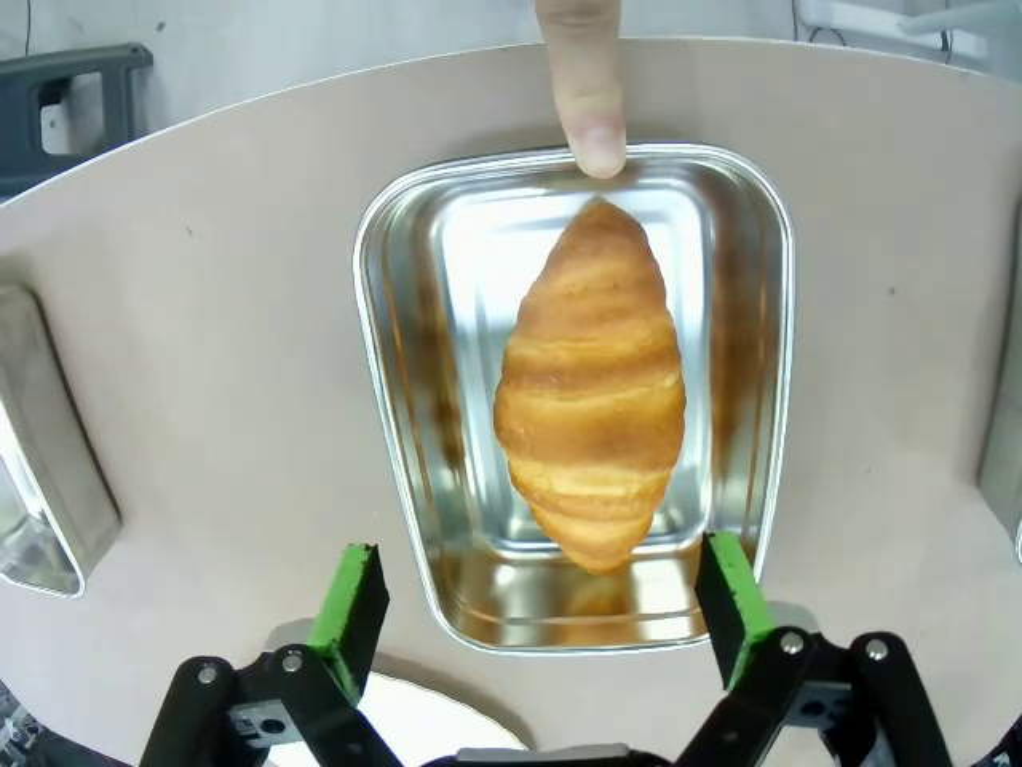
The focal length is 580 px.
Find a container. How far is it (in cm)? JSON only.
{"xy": [455, 238], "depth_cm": 19.9}
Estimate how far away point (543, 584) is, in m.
0.24
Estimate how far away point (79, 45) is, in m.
0.85
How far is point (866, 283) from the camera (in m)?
0.20
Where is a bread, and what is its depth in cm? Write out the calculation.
Location: (591, 392)
Endpoints: (499, 385), (682, 385)
Span in the image = 682 - 499 = 183 px
Real span ~ 5.7 cm
Distance = focal length * real span / span in the image = 580 * 5.7 / 183 = 18.1 cm
